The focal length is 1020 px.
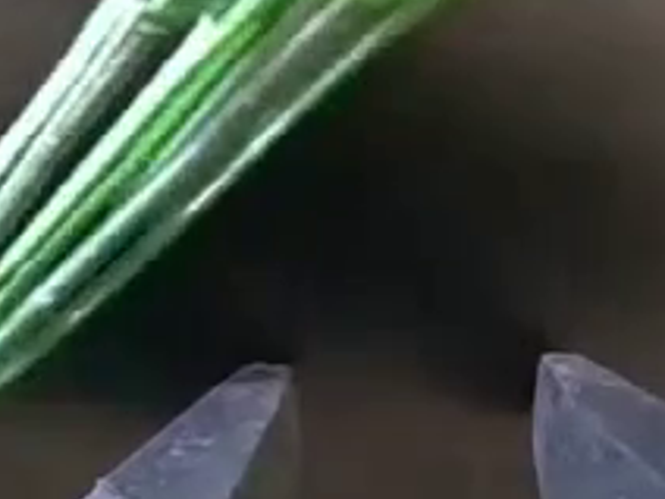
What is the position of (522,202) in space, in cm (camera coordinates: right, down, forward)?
(2.0, -0.5, 10.7)

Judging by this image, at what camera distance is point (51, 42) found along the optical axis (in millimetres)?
96

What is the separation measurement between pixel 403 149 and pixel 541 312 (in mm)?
24

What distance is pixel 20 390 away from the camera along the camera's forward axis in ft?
0.351

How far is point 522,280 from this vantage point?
0.109m

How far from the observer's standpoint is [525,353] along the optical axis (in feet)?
0.368

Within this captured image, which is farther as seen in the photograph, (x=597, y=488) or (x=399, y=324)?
(x=399, y=324)

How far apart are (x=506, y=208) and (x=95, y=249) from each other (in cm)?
4.2

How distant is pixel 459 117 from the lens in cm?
10.3

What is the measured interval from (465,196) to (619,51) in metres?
0.021

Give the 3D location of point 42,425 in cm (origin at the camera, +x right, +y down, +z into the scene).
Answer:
(-3.1, 1.9, 10.8)

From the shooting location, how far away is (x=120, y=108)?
0.320 ft

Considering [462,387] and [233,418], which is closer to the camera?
[233,418]

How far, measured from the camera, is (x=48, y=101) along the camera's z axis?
9.7 cm

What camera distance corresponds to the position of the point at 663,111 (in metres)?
0.105

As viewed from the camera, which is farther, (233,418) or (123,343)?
(123,343)

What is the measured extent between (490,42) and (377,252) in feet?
0.080

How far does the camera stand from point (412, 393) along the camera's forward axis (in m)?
0.112

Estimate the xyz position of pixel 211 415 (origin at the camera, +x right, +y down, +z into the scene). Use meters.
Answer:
(-0.010, 0.014, 0.087)

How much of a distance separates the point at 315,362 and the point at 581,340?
2.9cm

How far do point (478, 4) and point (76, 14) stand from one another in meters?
0.039
